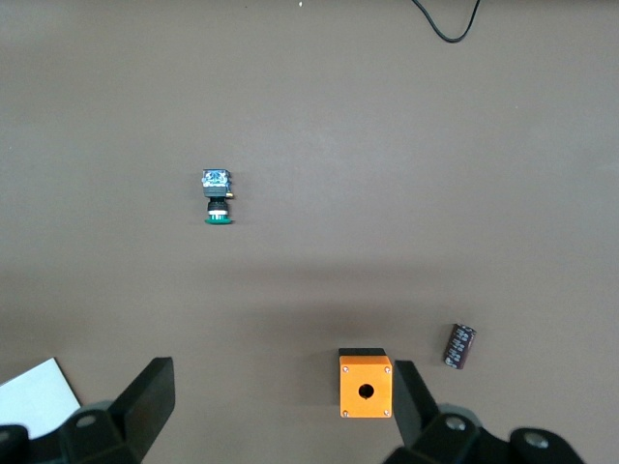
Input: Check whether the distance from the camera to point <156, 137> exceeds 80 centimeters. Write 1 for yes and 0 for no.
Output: 0
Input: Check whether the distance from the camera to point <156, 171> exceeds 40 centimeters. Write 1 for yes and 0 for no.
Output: 1
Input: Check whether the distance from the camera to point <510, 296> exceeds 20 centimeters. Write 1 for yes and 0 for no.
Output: 1
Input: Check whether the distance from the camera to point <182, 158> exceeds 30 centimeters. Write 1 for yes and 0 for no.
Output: 1
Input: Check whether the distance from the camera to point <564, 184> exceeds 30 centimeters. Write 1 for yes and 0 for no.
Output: 1
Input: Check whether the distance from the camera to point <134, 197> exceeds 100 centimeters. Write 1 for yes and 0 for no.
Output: 0
